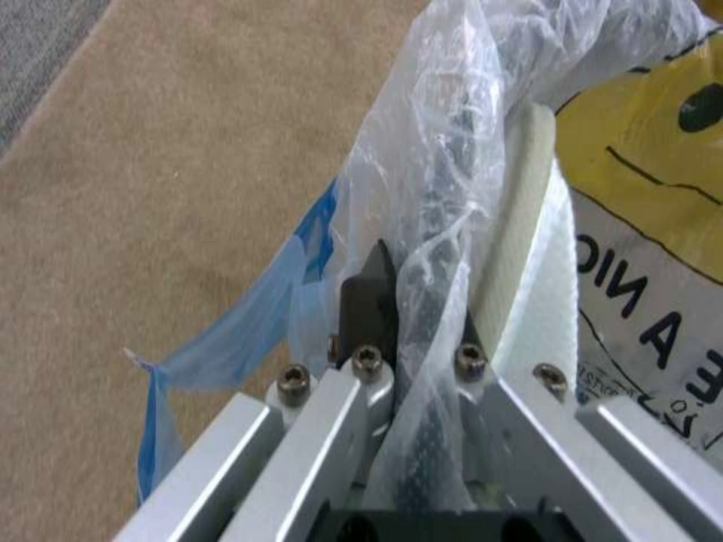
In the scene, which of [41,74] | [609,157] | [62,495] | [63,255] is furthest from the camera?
[41,74]

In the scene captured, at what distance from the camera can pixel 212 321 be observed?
38.5cm

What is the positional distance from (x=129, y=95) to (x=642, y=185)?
20.24 inches

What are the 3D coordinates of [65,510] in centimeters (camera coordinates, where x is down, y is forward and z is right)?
(14.6, 30.3, -24.7)

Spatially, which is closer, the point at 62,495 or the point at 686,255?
the point at 686,255

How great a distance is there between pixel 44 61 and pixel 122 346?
29.4cm

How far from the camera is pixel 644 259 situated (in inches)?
7.53

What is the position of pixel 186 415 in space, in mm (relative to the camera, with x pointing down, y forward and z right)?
(100, 350, -168)

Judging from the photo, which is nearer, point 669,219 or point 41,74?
point 669,219

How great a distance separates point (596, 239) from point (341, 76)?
0.44 meters

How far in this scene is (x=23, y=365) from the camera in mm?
328

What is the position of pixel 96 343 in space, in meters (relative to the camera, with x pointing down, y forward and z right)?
(0.049, 0.349, -0.255)

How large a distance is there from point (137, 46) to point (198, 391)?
0.35m

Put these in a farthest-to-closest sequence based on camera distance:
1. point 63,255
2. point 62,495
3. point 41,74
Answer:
point 41,74 > point 63,255 > point 62,495

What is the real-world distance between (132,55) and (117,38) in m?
0.03

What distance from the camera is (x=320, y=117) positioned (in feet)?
1.69

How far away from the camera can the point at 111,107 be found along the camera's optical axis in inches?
17.07

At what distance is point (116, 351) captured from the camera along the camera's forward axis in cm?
35.2

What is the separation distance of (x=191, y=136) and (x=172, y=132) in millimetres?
22

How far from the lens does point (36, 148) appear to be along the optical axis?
0.39 meters

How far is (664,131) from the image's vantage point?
15.8 cm

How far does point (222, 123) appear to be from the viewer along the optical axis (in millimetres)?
469

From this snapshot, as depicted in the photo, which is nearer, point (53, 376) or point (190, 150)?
point (53, 376)
